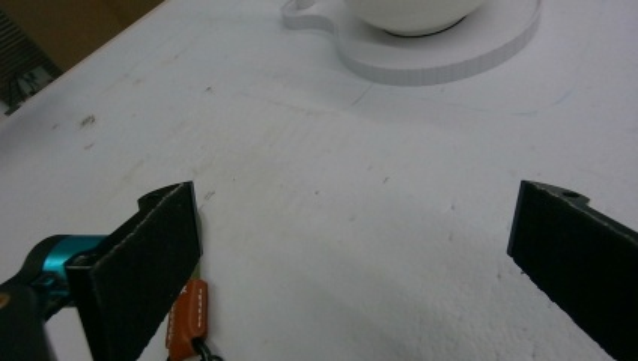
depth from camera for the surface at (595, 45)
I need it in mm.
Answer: 225 millimeters
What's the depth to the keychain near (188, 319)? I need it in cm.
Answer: 17.1 centimeters
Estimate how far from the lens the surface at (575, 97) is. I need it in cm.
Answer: 20.3 centimeters
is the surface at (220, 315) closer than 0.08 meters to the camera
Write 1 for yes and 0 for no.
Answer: 0
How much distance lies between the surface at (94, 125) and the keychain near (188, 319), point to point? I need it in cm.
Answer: 29.1 centimeters
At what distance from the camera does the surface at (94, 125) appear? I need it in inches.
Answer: 14.1 inches
